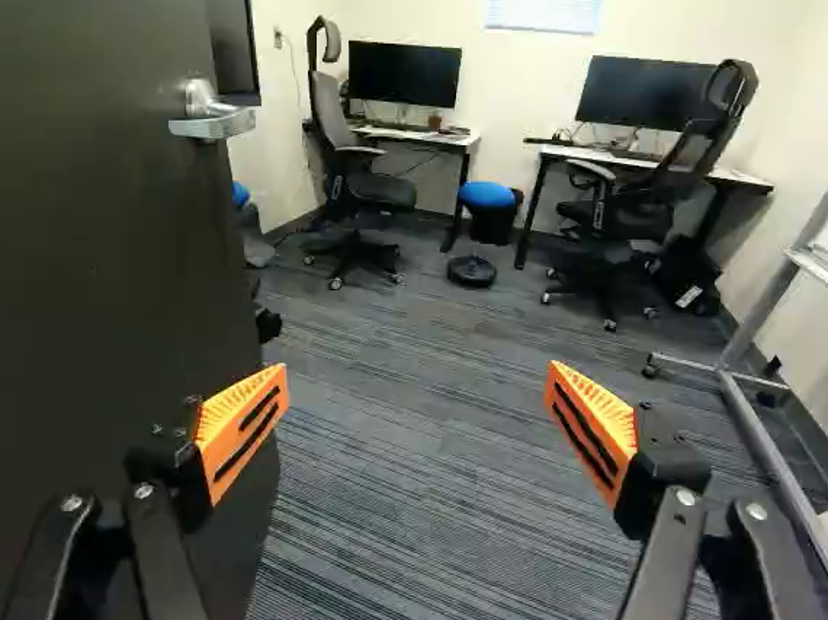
Q: Which sits further from the lens, the silver handle or the monitor @ (x=410, y=74)? Return JSON.
A: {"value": "monitor"}
Q: From end to end, how long is the monitor @ (x=410, y=74), in metres? Return JSON.
A: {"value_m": 0.79}
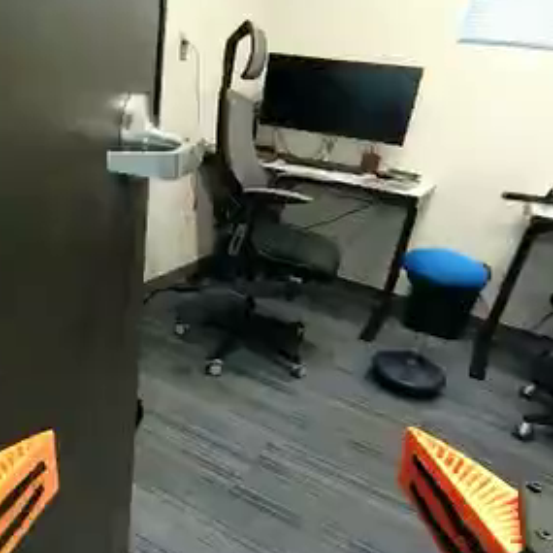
Q: Which sits further from the lens, the blue-topped stool or the monitor @ (x=323, y=96)? Return JSON.
A: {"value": "monitor"}
